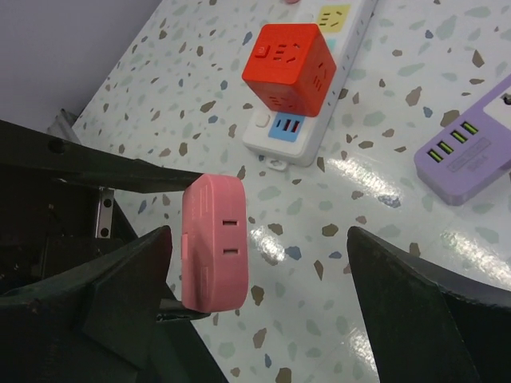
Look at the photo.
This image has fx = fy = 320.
When pixel columns are numbered from the right, which object has the smaller column index, the pink adapter at 213,238 or the purple power strip at 467,155?
the purple power strip

Two claims: the purple power strip at 467,155 is to the left of the pink adapter at 213,238, or the purple power strip at 467,155 is to the right of the pink adapter at 213,238, from the camera's view. Which direction appears in the false claim: right or left?
left

